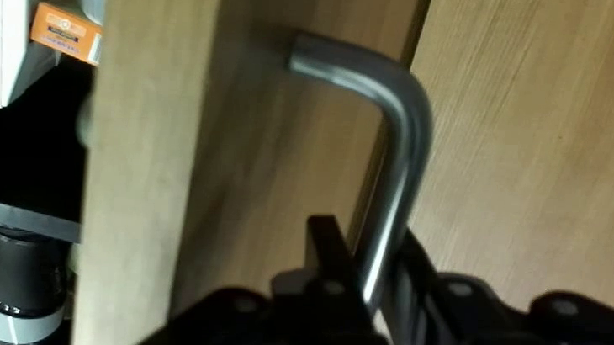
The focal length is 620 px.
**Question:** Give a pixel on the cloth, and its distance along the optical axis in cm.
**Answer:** I can't find the cloth in this picture.

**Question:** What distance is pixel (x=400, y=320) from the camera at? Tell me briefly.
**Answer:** Judging by eye, pixel (x=400, y=320) is 14.7cm from the camera.

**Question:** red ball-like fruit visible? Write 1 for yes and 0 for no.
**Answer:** 0

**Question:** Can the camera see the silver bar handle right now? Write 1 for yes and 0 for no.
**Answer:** 1

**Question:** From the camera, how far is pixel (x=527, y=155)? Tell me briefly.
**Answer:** The distance between the lens and pixel (x=527, y=155) is 55.1cm.

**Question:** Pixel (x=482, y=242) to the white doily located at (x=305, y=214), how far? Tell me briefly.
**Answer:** This photo doesn't show any white doily.

